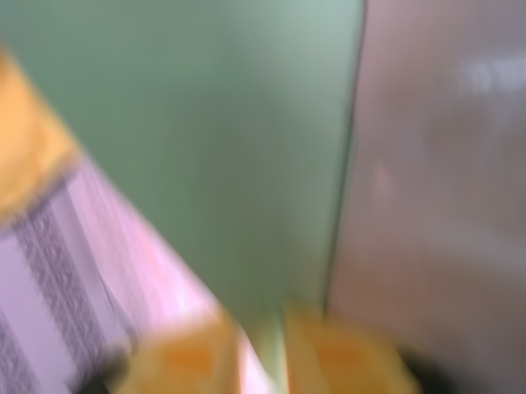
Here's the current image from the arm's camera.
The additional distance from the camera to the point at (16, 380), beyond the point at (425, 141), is 54.7 cm.
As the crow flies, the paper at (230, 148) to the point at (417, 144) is 4.0 cm.
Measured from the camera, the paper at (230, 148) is 7.5 cm away.
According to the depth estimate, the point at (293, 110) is 6.6 cm from the camera.
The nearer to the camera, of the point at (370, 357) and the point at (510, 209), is the point at (510, 209).
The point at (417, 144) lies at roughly 5.1 cm from the camera.
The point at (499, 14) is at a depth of 3.8 cm.
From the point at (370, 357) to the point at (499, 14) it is 6.0 cm.
